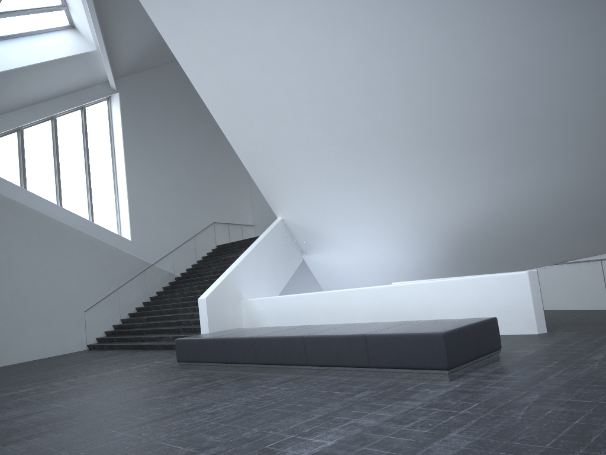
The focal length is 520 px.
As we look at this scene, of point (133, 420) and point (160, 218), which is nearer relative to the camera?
point (133, 420)

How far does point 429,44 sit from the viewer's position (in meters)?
9.32

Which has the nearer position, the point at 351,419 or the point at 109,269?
the point at 351,419

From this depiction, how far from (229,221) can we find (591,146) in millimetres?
18608

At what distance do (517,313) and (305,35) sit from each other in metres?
6.73

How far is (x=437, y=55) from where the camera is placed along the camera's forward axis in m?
9.43

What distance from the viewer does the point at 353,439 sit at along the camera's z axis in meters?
4.34

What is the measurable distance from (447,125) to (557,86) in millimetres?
2378

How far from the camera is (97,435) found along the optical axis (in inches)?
216

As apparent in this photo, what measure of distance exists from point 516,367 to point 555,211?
5825 millimetres

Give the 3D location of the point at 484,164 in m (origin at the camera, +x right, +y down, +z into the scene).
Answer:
(3.84, -1.33, 11.10)

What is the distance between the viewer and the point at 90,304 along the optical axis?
17900 millimetres

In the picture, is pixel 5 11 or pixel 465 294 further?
pixel 5 11

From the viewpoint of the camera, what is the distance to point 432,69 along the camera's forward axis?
32.0 feet

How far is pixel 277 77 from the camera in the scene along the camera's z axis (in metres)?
12.3

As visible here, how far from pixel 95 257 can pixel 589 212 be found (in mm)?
15236

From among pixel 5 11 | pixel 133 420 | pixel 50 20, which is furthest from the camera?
pixel 50 20

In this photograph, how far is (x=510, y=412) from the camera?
4.60 metres

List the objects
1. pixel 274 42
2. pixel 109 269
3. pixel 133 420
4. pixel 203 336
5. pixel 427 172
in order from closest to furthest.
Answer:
1. pixel 133 420
2. pixel 203 336
3. pixel 274 42
4. pixel 427 172
5. pixel 109 269

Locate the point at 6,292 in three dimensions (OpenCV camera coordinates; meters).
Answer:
(-8.69, 1.92, 15.39)

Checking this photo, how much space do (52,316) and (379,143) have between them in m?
11.6

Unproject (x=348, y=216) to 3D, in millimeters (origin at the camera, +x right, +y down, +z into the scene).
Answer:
(1376, -333, 15953)

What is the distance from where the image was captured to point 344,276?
19958mm
